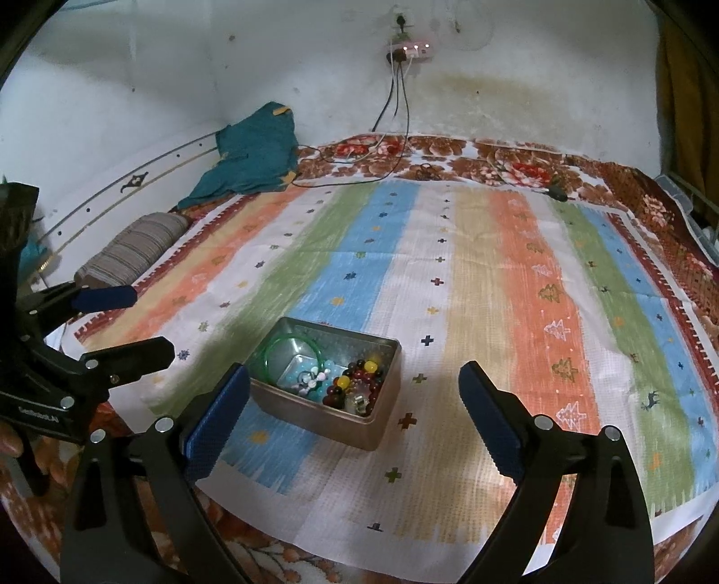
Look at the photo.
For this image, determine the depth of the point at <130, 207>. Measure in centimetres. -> About 75cm.
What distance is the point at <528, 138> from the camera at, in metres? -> About 0.78m.
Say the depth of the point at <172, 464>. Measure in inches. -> About 2in.
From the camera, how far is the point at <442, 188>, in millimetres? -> About 703mm.
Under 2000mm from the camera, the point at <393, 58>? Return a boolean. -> True
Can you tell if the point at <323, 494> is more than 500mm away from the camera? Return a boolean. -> False
